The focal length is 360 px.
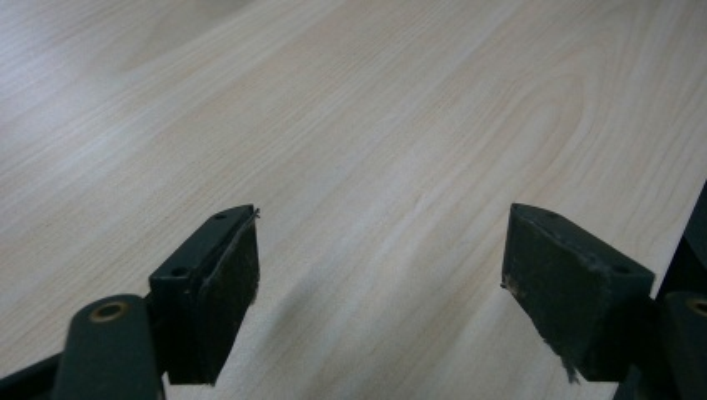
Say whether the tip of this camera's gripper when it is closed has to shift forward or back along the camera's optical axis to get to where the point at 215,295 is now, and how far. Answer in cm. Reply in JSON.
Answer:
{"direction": "back", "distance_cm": 4.2}

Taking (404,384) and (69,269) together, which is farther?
(69,269)

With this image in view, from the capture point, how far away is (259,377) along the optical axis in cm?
11.1

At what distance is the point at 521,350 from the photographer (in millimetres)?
113

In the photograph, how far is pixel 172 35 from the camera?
0.201 meters

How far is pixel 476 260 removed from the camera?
0.128m

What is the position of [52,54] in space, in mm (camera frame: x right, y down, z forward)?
(-164, -80, 196)

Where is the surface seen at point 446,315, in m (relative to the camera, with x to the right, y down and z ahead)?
(0.030, 0.038, 0.119)

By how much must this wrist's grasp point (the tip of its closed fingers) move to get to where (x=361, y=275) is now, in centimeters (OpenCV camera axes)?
(-0.7, 1.9, 1.3)

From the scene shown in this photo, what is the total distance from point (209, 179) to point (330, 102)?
65 millimetres

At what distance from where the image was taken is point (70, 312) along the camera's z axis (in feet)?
0.401

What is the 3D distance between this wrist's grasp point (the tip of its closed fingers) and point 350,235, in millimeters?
24

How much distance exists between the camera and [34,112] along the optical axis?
6.80 inches

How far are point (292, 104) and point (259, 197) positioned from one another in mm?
52

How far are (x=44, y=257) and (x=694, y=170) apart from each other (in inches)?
10.05

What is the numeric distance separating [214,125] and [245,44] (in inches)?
2.33

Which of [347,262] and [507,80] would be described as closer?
[347,262]

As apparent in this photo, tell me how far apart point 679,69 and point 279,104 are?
0.195m

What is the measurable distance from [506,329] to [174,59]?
0.655 ft

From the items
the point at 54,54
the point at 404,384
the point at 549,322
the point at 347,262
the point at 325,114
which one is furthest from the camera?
the point at 54,54

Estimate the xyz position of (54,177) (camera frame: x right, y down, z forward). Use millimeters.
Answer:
(-127, -10, 152)

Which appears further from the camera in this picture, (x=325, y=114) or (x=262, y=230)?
(x=325, y=114)

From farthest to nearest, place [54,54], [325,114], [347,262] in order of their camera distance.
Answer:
[54,54], [325,114], [347,262]

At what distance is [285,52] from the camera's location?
0.624 ft

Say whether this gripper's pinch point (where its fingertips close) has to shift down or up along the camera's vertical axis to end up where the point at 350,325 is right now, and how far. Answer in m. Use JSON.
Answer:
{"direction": "down", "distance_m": 0.033}

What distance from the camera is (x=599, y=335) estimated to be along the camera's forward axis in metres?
0.065

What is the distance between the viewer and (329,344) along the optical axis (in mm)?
115
